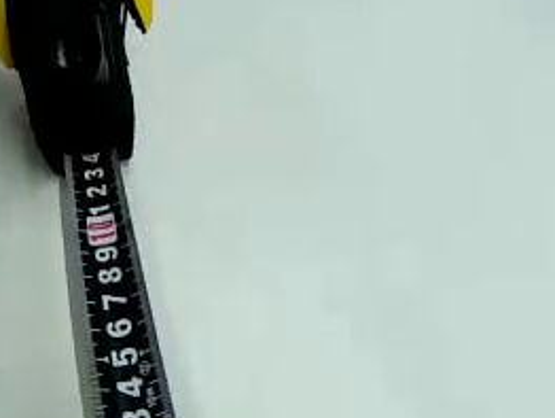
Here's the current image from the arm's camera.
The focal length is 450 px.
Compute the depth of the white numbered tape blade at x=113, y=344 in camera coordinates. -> Around 4.9 inches
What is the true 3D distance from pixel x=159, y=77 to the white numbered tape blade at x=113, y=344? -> Around 6.4 inches
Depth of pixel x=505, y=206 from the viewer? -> Around 8.5 inches
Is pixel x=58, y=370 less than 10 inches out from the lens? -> Yes
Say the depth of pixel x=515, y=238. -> Around 8.0 inches
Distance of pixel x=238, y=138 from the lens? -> Around 8.3 inches
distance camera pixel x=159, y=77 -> Around 9.3 inches
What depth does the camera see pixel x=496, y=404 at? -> Around 5.8 inches
